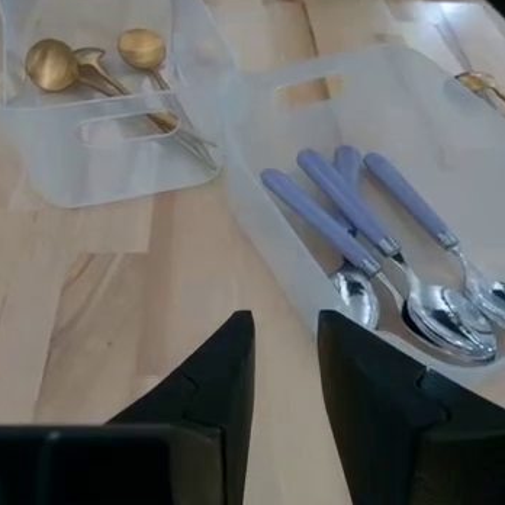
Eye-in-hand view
If the gripper shifted slightly right, as seen from its camera, would its distance to the silver spoon at (501, 301) become smaller or larger? Smaller.
Does the right side of the frame lie nearer to the gold spoon at (478, 81) than the left side does? Yes.
Which wording, closer to or farther from, turns 'the silver spoon at (501, 301) is ___ the lens than the gold spoon at (478, 81)' into an incorrect statement? Farther from.
